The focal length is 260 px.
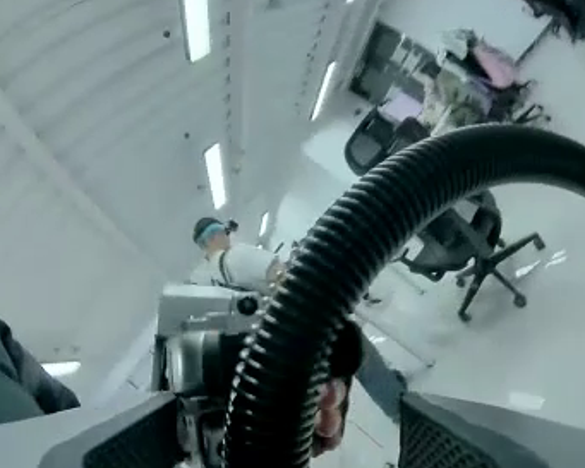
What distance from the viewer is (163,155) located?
2726 millimetres

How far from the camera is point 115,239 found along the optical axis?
2500 millimetres

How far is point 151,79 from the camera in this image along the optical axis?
2.01 meters

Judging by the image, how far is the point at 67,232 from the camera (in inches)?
78.84

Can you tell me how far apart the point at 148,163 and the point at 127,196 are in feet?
1.38

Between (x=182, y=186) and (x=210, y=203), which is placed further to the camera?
(x=210, y=203)

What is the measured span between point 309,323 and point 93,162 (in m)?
2.66

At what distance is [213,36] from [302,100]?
293.3cm

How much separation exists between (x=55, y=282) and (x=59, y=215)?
788 millimetres

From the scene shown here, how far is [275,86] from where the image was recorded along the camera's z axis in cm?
387.1

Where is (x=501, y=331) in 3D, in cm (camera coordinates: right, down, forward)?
(112.2, 48.5, 110.9)

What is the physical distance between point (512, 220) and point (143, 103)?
3.19m

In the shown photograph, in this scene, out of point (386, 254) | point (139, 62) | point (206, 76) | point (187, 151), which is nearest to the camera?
point (386, 254)

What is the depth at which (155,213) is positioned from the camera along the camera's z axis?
3.15 meters

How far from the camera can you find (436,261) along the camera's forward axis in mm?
1269

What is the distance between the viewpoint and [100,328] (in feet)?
10.02

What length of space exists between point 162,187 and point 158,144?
2.034ft

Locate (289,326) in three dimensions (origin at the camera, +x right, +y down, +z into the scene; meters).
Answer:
(-0.001, 0.022, 0.060)

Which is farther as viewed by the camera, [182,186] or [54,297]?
[182,186]

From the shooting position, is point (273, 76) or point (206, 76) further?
point (273, 76)

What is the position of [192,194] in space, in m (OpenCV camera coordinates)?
(-1.462, -0.605, 3.709)

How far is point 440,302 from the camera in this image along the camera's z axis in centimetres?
186.7

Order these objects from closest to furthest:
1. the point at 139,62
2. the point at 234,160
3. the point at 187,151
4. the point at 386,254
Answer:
1. the point at 386,254
2. the point at 139,62
3. the point at 187,151
4. the point at 234,160
